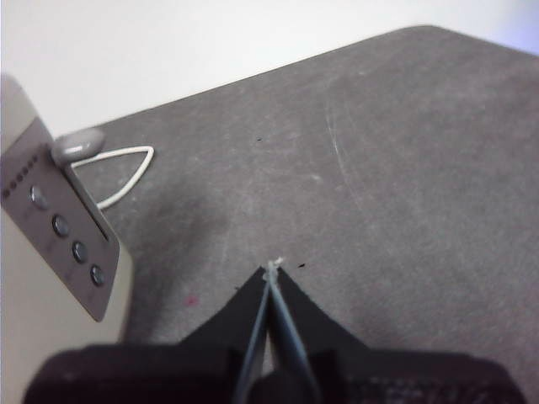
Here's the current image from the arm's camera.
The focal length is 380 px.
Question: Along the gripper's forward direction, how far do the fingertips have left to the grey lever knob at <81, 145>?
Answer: 109 millimeters

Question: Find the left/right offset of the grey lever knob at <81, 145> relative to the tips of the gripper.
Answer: Left by 116 millimeters

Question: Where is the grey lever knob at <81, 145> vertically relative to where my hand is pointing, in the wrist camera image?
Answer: Up by 21 millimeters

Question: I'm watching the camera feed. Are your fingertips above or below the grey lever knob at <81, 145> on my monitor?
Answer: Below

